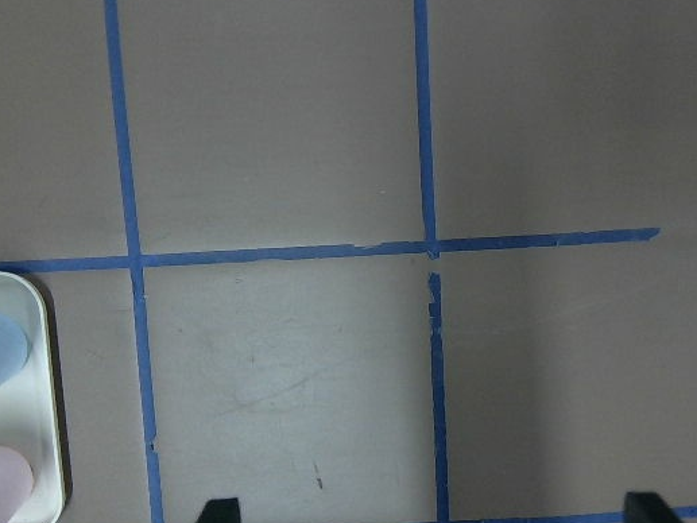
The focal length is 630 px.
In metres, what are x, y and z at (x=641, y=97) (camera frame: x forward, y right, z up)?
(0.482, 0.228, 0.128)

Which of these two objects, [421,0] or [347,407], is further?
[347,407]

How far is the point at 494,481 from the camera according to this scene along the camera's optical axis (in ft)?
1.703

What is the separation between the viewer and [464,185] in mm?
495

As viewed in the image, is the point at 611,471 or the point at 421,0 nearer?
the point at 421,0

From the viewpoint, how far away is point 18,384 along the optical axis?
20.53 inches

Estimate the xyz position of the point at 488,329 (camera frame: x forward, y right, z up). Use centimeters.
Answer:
(50.6, 11.4, -5.5)

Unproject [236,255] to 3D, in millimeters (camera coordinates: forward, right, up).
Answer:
(508, -89, 5)

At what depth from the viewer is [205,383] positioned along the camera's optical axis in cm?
52.0

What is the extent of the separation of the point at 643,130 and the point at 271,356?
1.136 feet

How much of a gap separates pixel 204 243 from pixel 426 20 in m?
0.243

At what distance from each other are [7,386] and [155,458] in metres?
0.131

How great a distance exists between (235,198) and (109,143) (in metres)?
0.104

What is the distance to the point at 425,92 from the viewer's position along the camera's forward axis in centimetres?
48.9

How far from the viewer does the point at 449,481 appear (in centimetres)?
52.1

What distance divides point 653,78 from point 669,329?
200mm

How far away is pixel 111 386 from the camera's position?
52.3 centimetres

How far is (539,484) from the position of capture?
51.8 cm

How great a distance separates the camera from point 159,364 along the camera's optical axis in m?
0.520

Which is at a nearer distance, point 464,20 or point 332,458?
point 464,20

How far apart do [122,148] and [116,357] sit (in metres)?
0.167
